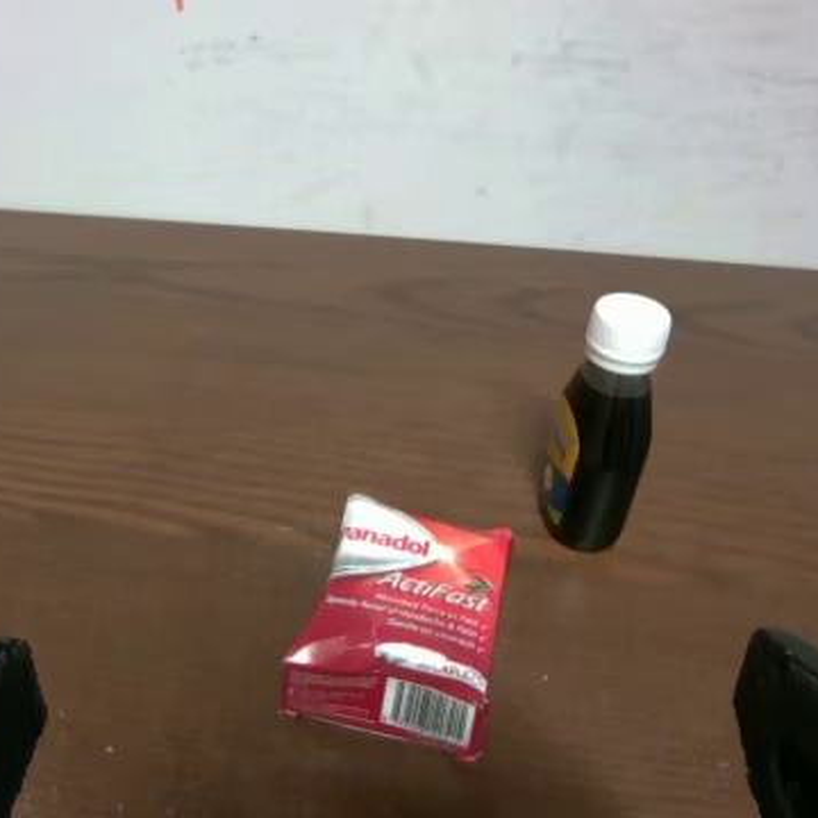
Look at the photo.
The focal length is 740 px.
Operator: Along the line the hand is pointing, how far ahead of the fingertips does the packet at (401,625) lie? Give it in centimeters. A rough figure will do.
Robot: 12
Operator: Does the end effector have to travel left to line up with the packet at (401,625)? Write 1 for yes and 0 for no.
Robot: 0
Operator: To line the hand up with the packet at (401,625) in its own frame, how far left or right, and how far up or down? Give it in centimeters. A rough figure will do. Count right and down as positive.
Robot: 1, 10
